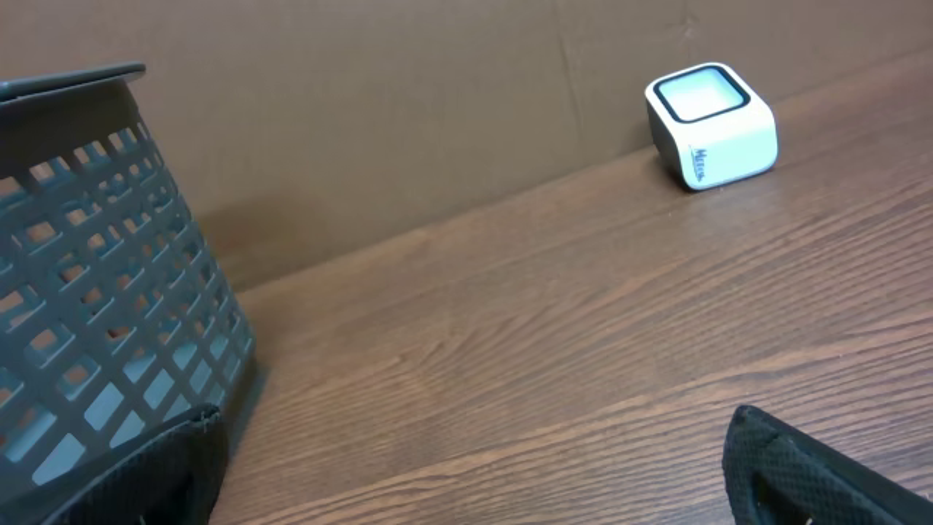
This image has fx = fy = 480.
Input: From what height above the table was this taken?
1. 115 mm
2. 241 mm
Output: 2. 241 mm
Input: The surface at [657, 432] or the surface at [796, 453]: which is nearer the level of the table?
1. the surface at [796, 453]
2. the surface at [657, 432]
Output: 2. the surface at [657, 432]
